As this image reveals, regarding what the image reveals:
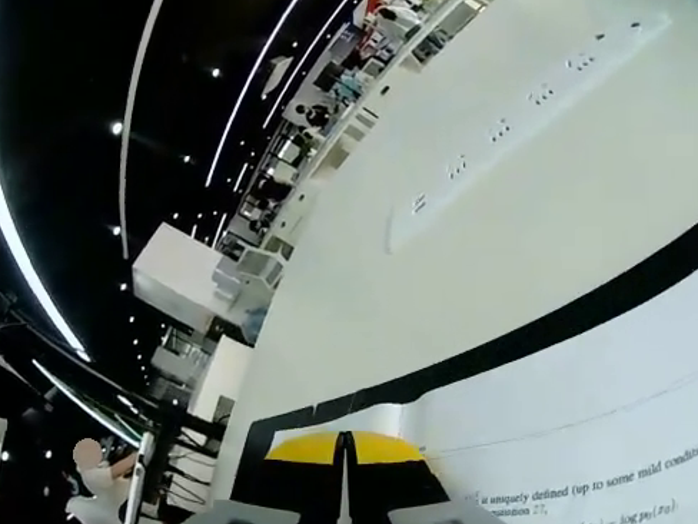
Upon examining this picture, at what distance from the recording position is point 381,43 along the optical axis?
3.65 m

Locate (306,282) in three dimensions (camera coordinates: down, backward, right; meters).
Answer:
(0.029, -0.430, -0.060)

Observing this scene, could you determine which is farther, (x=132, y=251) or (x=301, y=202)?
(x=132, y=251)

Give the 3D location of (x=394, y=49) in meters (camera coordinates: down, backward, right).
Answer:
(-3.186, -3.641, 0.680)

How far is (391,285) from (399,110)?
45.2cm

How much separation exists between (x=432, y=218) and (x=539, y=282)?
0.358ft

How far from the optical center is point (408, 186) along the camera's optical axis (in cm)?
26.9

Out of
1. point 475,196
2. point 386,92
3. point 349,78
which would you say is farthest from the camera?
point 349,78

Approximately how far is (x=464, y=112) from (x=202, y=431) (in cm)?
70.3

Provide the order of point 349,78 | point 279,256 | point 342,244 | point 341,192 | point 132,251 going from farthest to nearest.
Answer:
point 349,78 → point 132,251 → point 279,256 → point 341,192 → point 342,244

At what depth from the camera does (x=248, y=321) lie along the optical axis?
384.8 cm

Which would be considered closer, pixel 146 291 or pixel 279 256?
pixel 279 256

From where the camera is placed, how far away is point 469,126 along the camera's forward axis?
8.54 inches

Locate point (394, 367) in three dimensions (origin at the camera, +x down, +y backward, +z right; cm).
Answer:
(5.3, -14.7, 2.3)

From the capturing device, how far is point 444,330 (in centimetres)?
12.9

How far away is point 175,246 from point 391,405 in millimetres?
4877

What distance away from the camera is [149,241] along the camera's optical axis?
13.266 ft

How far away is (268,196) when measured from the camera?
4.92 meters

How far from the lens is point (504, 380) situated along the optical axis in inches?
2.91

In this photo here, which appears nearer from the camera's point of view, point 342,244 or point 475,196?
point 475,196

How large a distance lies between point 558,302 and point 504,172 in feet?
0.30

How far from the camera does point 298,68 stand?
4.94 meters

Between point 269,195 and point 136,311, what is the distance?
300.7 cm
